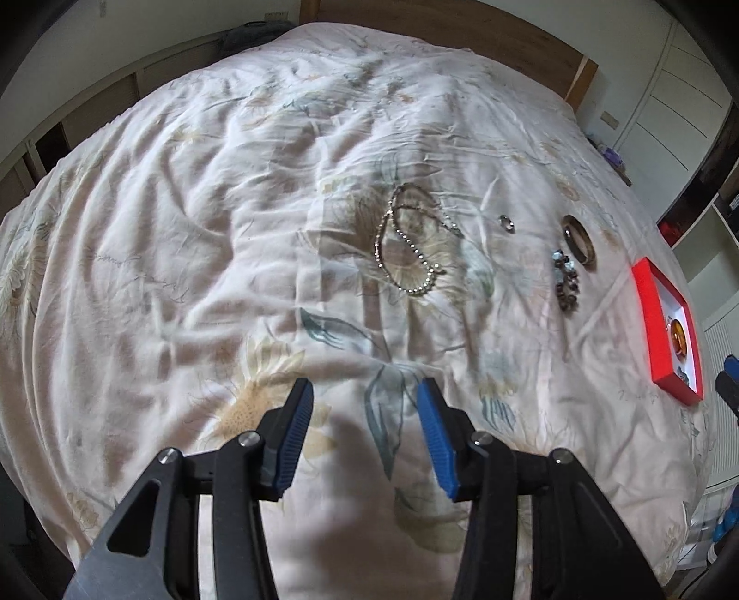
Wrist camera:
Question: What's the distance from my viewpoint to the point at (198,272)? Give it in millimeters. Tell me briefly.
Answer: Roughly 190mm.

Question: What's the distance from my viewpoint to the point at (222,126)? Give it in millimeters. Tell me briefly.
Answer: Roughly 300mm.

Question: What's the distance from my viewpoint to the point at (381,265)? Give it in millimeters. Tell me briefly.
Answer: Roughly 221mm.

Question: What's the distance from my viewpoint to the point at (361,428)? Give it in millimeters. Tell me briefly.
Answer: Roughly 133mm.

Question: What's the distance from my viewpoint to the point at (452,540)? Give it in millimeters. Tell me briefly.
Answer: Roughly 107mm.

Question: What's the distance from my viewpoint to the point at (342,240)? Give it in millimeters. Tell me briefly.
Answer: Roughly 209mm.

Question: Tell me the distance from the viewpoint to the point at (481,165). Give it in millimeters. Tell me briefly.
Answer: Close to 330mm.

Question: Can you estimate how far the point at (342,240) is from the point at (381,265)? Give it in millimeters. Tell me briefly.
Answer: Somewhere around 36mm.

